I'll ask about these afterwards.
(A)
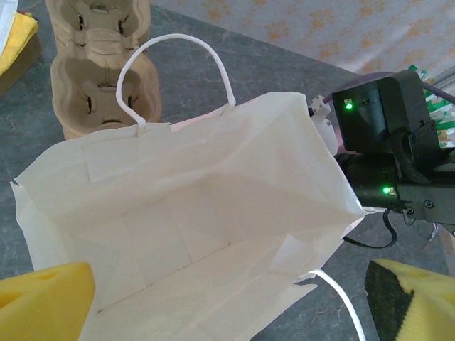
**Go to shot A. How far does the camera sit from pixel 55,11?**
29.3 centimeters.

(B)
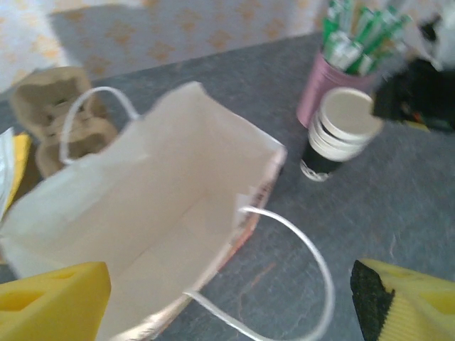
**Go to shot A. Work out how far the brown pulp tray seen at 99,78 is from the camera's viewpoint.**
32.5 centimeters.

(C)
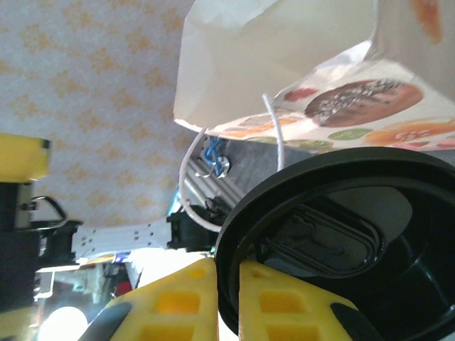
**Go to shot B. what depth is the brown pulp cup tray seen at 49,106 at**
43.9 centimeters.

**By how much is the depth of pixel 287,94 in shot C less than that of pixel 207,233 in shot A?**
26.8 centimeters.

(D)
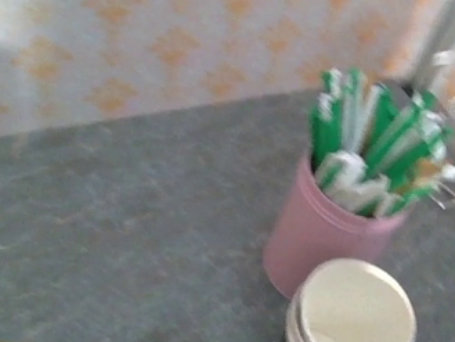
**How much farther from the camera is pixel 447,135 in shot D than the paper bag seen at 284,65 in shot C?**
6.6 centimeters.

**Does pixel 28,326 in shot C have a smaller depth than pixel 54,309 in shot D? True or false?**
True.

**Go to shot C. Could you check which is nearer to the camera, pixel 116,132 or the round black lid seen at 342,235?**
The round black lid seen at 342,235.

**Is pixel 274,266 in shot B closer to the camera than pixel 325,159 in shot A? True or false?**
False.

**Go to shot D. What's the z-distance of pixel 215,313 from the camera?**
53.0 centimeters.

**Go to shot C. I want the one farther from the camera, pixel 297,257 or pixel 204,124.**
Pixel 204,124.

